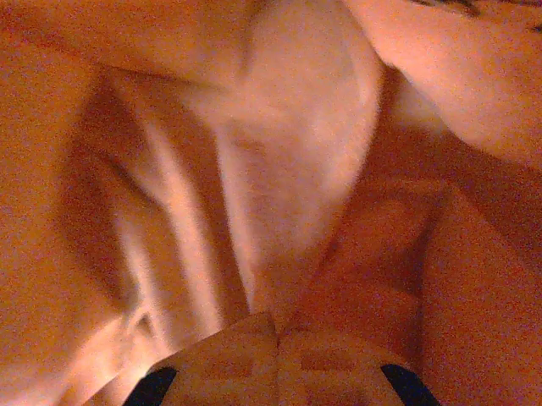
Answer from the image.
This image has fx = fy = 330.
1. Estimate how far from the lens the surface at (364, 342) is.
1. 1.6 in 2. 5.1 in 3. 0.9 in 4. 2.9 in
4.
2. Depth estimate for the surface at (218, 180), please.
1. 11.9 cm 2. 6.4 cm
1.
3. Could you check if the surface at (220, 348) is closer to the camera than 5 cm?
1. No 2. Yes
1.
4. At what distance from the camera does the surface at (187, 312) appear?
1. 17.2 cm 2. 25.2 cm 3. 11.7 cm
3.
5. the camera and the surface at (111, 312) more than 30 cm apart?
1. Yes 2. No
2.
